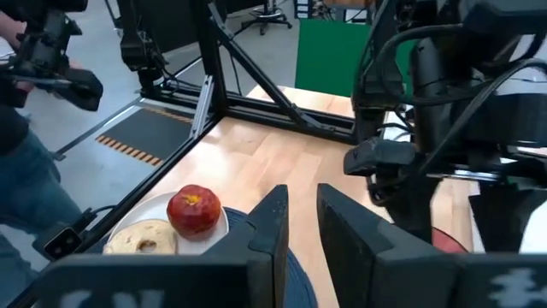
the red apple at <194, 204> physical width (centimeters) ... 7.2
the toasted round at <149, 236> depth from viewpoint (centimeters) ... 42.5
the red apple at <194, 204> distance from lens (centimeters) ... 38.5
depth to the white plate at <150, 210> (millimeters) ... 479
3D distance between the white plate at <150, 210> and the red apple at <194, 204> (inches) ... 5.6
